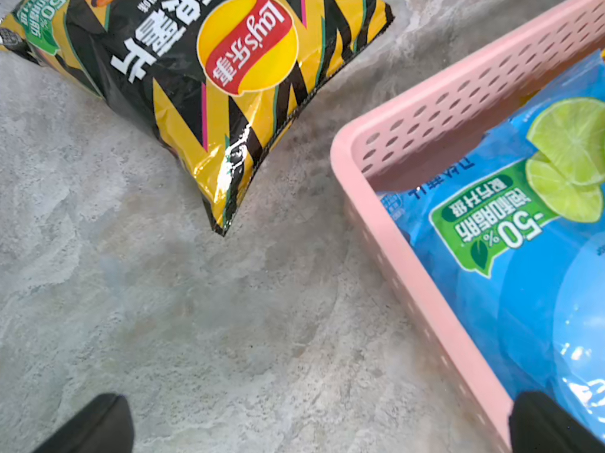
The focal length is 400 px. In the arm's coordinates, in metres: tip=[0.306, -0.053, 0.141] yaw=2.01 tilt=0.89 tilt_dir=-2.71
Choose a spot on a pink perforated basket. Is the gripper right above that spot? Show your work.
Pink perforated basket: at (435, 103)
Spot straight below the gripper: (317, 392)
Gap right in the image ≈ 0.065 m
Gap up in the image ≈ 0.133 m
Image right, in the arm's axes = (cos(yaw), sin(yaw)) = (cos(2.01), sin(2.01)) = (-0.425, 0.905)
Image up, in the arm's axes = (-sin(yaw), cos(yaw)) = (-0.905, -0.425)
Move = gap right × image right + gap up × image up = 0.065 × (-0.425, 0.905) + 0.133 × (-0.905, -0.425) = (-0.148, 0.002) m
Target = tip + move = (0.306, -0.053) + (-0.148, 0.002) = (0.158, -0.051) m
Length of the move = √((-0.148)² + 0.002²) = 0.148 m
Lined up (within 0.02 m)? 0.148 ≥ 0.02, so no
